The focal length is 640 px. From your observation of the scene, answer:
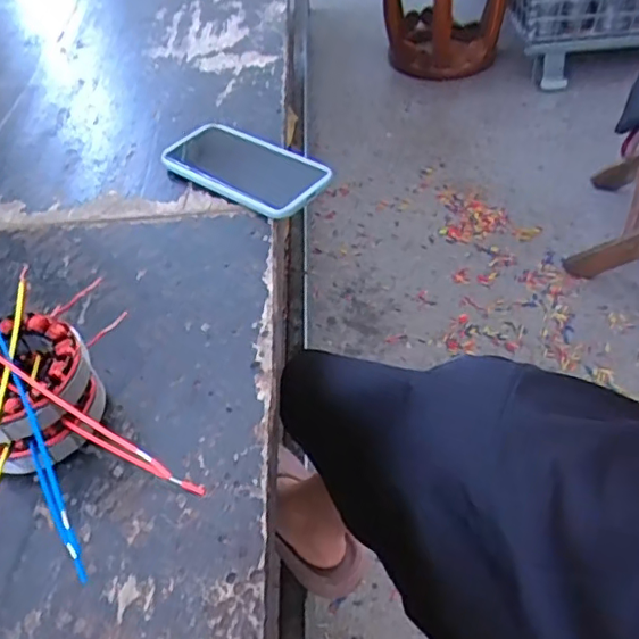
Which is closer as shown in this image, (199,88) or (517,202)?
(199,88)

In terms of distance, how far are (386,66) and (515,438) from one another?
1.61m

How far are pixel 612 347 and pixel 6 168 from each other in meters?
0.98

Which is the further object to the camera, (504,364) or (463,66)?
(463,66)

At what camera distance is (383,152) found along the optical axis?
153.2 cm

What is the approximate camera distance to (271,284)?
1.686ft

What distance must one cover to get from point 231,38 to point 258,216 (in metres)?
0.39

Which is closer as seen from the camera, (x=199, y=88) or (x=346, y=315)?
(x=199, y=88)

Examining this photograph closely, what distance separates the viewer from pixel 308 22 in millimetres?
2039

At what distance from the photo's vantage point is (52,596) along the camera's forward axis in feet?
1.19

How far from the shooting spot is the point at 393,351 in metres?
1.15

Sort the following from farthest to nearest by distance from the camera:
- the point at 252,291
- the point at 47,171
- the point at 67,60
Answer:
the point at 67,60, the point at 47,171, the point at 252,291

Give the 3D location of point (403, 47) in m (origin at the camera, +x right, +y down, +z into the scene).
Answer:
(0.216, -0.703, 1.642)

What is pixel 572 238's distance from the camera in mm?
1274

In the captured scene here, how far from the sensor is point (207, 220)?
0.58 m

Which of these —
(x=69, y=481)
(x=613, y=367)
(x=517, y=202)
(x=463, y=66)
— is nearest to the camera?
(x=69, y=481)

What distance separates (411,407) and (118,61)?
0.66 m

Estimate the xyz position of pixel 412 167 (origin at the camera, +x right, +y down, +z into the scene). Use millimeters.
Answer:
(215, -353, 1478)

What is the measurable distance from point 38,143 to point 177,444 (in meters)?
0.46

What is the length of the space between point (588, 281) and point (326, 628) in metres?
0.78

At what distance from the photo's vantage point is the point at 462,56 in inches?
67.23

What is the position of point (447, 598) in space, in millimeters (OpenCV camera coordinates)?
(98, 214, 490)

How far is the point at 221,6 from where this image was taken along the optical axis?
36.16 inches
